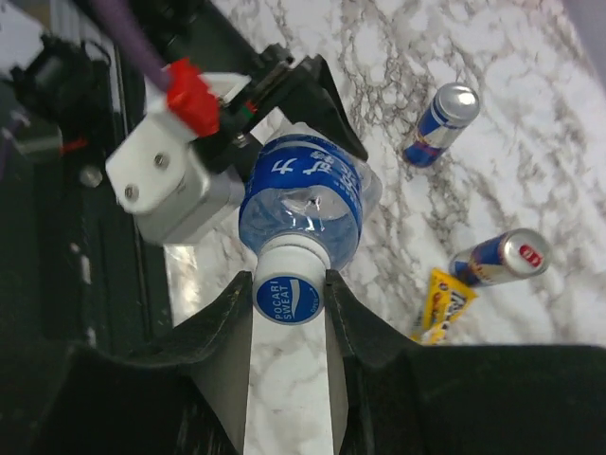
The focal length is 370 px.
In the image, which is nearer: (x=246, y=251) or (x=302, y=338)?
(x=302, y=338)

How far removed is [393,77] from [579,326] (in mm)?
443

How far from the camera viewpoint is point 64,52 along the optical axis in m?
0.409

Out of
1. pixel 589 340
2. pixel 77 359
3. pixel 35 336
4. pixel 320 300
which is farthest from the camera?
pixel 589 340

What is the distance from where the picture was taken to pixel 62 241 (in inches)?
19.31

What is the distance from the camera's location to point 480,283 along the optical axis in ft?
1.474

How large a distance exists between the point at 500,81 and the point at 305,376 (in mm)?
679

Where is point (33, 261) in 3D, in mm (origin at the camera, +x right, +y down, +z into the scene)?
(-358, 42, 484)

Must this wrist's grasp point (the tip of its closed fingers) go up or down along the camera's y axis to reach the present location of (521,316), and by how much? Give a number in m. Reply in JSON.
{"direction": "down", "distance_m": 0.097}

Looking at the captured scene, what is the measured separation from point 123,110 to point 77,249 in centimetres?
21.4

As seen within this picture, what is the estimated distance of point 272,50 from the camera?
0.182 meters

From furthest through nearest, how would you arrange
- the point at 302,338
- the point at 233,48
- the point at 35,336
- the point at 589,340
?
the point at 589,340 > the point at 35,336 > the point at 233,48 > the point at 302,338

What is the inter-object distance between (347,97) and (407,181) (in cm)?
15.8

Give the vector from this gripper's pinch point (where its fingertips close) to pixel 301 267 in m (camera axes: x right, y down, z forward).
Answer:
(0.005, -0.005, -0.011)

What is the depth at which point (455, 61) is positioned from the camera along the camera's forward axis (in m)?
0.588

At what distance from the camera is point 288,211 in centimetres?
16.6

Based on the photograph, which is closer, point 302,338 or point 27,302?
point 302,338

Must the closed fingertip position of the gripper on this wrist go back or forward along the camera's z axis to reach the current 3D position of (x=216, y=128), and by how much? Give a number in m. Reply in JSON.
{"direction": "back", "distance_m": 0.021}

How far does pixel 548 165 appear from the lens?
0.551 metres

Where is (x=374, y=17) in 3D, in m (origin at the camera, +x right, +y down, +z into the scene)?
(0.113, -0.346, 0.602)

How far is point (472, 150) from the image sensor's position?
552 millimetres

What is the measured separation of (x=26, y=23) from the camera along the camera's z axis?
1.251ft

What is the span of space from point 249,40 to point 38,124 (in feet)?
1.100

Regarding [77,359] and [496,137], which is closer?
[77,359]

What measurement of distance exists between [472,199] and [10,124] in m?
0.671

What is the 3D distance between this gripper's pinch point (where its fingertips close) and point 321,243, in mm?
22

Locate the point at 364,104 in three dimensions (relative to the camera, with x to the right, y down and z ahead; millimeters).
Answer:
(89, -189, 562)
